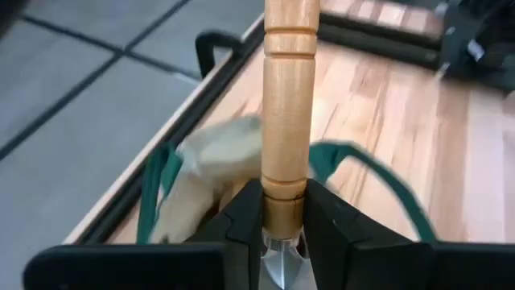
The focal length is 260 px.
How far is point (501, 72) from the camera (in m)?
0.398
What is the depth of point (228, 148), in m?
0.214
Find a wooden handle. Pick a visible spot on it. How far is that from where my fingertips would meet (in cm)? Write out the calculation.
Where the fingertips would meet: at (283, 194), depth ≈ 11.0 cm
Wooden handle: at (290, 14), depth ≈ 7.7 cm
Ahead = object depth - fingertip depth = 7.7 - 11.0 = -3.3 cm
Right of the fingertips ≈ -0.1 cm
Down from the fingertips ≈ -5.9 cm
Straight-line distance = √(ahead² + right² + down²) = √((-3.3)² + (-0.1)² + (-5.9)²) = 6.8 cm
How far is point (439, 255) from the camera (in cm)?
3.5
